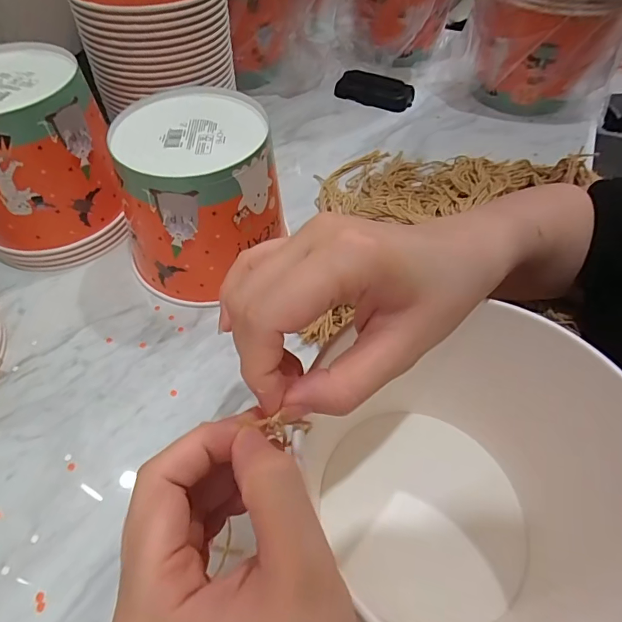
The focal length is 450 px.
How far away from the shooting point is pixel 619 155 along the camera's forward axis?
2.337 feet

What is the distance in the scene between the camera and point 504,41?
0.514m

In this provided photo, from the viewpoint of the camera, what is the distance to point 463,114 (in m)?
0.601

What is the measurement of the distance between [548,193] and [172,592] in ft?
1.182

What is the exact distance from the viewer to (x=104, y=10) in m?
0.393

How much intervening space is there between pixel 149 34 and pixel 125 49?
0.105ft

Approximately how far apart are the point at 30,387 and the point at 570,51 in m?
0.664

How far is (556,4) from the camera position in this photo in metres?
0.477

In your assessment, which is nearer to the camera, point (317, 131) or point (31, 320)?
point (31, 320)

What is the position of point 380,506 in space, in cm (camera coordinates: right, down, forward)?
(4.4, 12.6, 31.2)

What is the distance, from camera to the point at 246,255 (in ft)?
0.750

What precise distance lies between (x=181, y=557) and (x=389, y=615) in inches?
7.28

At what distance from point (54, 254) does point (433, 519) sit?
390 mm

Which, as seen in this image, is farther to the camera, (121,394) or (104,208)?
(104,208)

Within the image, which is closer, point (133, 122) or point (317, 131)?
point (133, 122)

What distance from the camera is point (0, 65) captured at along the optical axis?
0.364m

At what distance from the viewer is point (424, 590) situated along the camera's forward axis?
0.290 m

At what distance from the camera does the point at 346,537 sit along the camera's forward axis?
0.982 feet

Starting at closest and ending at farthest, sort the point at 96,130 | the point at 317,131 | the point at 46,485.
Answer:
the point at 46,485 < the point at 96,130 < the point at 317,131

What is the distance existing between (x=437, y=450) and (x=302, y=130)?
1.398ft

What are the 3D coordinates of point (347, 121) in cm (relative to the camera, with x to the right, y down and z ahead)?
(4.8, -25.9, 58.9)

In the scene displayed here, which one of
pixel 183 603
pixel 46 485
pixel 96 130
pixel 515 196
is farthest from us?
pixel 96 130

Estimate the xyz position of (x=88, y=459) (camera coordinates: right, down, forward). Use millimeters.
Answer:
(-164, 108, 326)
